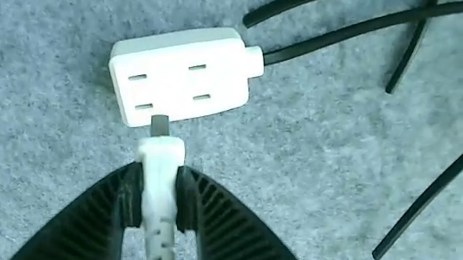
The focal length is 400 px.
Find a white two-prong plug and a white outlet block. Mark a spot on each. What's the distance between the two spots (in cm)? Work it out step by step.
White two-prong plug: pixel (160, 157), depth ≈ 12.6 cm
White outlet block: pixel (179, 76), depth ≈ 14.7 cm
Difference across the image ≈ 2.7 cm
Depth difference = 14.7 − 12.6 = 2.1 cm
Straight-line distance = √(difference across the image² + depth difference²) = √(2.7² + 2.1²) = 3.4 cm
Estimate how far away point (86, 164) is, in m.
0.19
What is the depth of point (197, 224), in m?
0.10
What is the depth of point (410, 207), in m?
0.18
